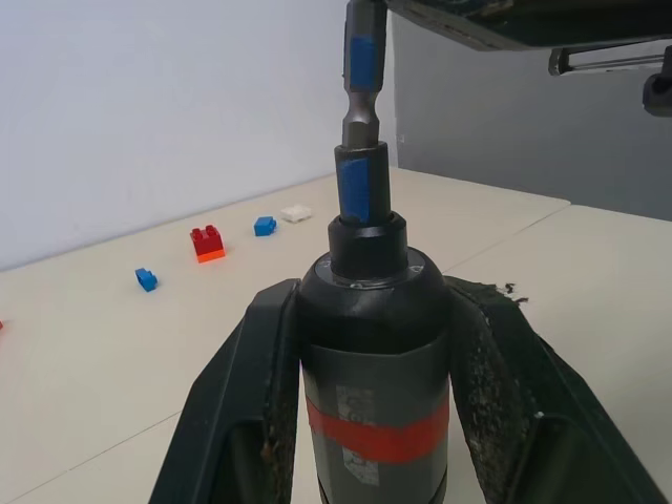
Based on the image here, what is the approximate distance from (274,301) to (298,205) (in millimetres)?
554

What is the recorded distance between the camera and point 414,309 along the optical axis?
80 mm

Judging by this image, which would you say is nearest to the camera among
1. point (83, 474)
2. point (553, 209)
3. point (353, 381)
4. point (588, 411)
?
point (588, 411)

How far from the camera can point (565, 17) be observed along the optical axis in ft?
0.231

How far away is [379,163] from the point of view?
0.256ft

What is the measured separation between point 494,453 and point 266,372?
4.0 cm

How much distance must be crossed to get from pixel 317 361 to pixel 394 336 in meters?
0.018

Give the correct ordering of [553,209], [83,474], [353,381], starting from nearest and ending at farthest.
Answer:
[353,381], [83,474], [553,209]

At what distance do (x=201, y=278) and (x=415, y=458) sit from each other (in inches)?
15.97

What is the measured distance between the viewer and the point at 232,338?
0.073 meters

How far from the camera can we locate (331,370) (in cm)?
8.4

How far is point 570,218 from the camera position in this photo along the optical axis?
49.9cm

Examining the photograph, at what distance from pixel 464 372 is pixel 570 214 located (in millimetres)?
510

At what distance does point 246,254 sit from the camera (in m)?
0.506

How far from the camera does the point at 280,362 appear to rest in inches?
2.66

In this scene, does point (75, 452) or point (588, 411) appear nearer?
point (588, 411)

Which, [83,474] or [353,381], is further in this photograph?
[83,474]

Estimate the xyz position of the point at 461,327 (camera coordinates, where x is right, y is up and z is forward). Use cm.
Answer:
(2.5, -1.4, 8.1)

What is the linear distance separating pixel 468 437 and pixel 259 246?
0.463 m

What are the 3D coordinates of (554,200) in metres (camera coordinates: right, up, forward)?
(0.298, 0.073, 0.560)

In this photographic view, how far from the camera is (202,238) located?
0.497 metres

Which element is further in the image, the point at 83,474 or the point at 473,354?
the point at 83,474

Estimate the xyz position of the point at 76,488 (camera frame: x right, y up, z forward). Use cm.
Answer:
(-14.5, -13.1, 22.8)
